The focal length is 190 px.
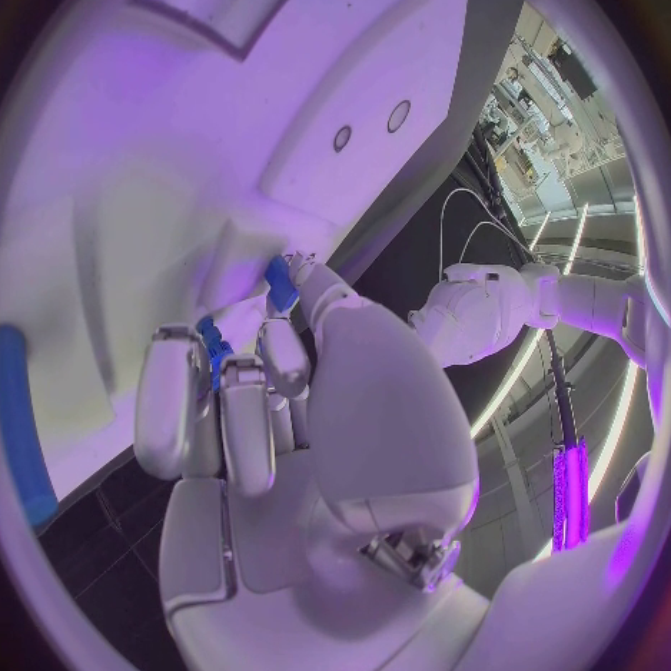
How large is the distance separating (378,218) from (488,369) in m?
1.181

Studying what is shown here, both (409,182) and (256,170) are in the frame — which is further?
(409,182)

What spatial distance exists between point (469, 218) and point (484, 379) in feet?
2.723

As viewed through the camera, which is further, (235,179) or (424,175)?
(424,175)

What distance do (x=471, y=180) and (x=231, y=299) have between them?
0.788 m

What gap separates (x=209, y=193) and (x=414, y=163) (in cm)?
24.5

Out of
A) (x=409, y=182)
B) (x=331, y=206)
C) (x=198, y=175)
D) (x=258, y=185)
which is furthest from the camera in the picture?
(x=409, y=182)

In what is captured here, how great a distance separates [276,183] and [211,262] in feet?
0.157

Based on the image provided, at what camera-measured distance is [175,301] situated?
0.081 metres

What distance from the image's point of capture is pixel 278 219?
10.5 cm

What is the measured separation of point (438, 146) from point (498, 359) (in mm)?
1215

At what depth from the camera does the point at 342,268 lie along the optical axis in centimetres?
35.4

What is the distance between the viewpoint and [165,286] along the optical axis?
6.9cm

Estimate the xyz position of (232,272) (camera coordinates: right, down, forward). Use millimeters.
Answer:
(-61, -30, 102)

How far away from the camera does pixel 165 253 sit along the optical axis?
0.059 meters

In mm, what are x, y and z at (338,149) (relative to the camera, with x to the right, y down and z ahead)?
(2, -83, 88)

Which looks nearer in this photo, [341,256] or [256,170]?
[256,170]

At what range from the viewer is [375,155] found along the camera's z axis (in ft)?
0.392

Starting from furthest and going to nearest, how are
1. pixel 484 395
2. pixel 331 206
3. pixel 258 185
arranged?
1. pixel 484 395
2. pixel 331 206
3. pixel 258 185

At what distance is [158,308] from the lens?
72 millimetres

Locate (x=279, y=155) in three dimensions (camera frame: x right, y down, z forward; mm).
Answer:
(-25, -65, 70)

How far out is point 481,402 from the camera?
1.009 m

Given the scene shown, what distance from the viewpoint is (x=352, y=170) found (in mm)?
115
